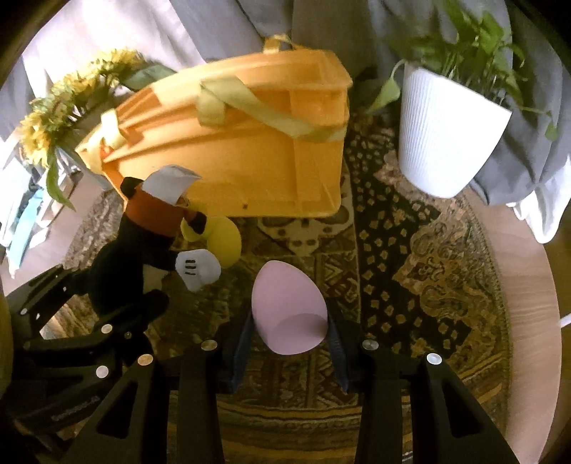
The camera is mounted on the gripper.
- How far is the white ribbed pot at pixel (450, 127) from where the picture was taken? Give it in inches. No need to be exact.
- approximately 6 in
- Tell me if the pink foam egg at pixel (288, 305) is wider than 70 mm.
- no
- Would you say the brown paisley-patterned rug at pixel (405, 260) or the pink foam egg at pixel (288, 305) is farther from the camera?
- the brown paisley-patterned rug
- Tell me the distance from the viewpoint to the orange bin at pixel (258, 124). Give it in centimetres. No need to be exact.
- approximately 14 cm
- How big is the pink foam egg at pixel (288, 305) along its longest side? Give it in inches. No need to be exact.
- approximately 2 in
